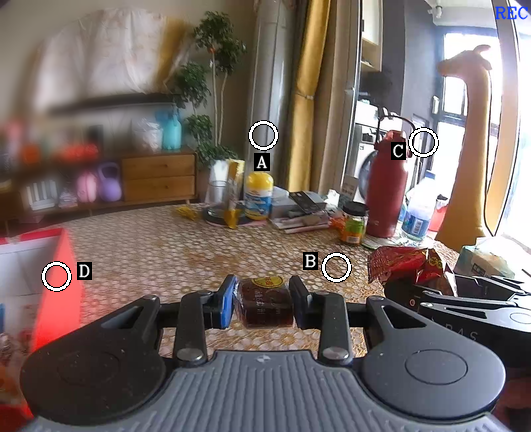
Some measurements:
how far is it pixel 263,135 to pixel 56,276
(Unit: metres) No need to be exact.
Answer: around 1.6 m
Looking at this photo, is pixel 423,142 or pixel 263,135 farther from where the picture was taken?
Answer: pixel 423,142
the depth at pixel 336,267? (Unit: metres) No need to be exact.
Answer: around 0.4 m
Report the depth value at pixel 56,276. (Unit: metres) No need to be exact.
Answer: around 0.2 m
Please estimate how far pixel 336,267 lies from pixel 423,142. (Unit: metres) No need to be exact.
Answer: around 2.5 m
